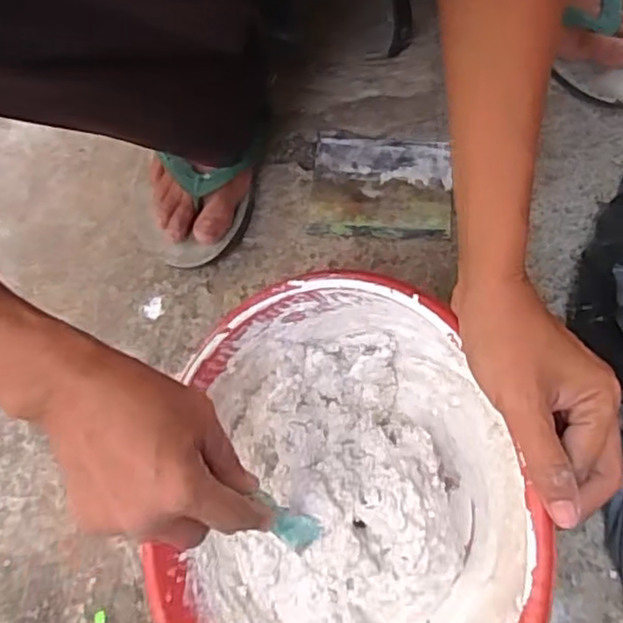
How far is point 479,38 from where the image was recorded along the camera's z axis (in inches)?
12.88

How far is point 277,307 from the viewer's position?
443 millimetres

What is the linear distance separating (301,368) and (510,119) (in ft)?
0.760

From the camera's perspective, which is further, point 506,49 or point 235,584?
point 235,584

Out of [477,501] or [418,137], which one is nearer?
[477,501]

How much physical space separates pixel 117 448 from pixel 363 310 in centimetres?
17.1

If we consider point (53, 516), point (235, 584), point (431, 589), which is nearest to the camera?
point (431, 589)

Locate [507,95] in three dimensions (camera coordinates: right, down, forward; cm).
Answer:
(10.4, -11.5, 32.7)

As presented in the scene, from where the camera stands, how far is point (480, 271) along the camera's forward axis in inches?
13.31

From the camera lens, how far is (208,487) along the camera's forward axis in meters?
0.359

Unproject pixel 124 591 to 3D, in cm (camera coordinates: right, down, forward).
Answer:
(-12.8, 18.9, 52.6)

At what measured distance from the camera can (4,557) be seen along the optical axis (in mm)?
542

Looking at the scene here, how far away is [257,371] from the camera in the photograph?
0.486 m

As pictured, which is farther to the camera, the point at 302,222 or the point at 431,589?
the point at 302,222

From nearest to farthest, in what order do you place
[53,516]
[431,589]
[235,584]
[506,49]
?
[506,49] → [431,589] → [235,584] → [53,516]

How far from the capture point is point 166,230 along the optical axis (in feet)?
1.758

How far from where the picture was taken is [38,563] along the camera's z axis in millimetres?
535

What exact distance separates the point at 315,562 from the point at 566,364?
21.5cm

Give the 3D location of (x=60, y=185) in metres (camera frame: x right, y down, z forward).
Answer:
(-0.218, -0.115, 0.593)

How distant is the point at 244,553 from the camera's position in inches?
19.05

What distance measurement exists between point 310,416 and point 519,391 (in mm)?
182

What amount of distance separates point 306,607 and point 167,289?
0.253 metres

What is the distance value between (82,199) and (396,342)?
313mm
